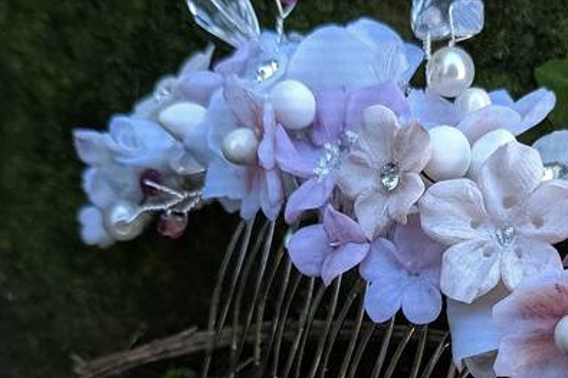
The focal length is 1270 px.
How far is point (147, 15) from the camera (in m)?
0.30
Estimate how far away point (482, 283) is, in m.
0.22
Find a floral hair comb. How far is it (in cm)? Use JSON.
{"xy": [495, 288], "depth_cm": 22.8}
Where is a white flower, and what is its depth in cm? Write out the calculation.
Position in the image: (499, 223)
Endpoints: (443, 259), (562, 184)
Size in the image = √((562 − 443)² + (259 − 184)²) = 141 px
Actual size ≈ 2.5 cm
Distance = focal length × actual size / size in the image = 1270 × 2.5 / 141 = 22.5 cm
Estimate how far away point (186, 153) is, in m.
0.28
